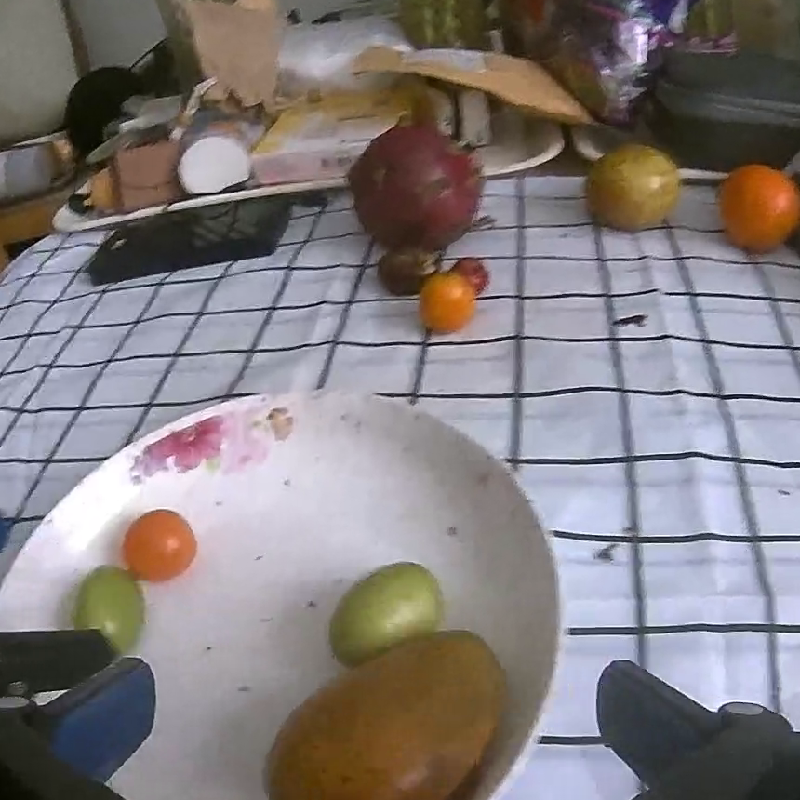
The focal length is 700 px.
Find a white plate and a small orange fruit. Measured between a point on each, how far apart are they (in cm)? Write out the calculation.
White plate: at (313, 446), depth ≈ 27.9 cm
Small orange fruit: at (160, 544), depth ≈ 24.8 cm
Difference across the image ≈ 6.6 cm
Depth difference = 27.9 - 24.8 = 3.1 cm
Straight-line distance = √(difference across the image² + depth difference²) = √(6.6² + 3.1²) = 7.3 cm
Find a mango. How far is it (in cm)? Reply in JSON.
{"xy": [388, 740], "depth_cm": 16.4}
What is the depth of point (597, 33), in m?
0.406
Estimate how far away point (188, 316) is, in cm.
39.8
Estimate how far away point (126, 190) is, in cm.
47.6
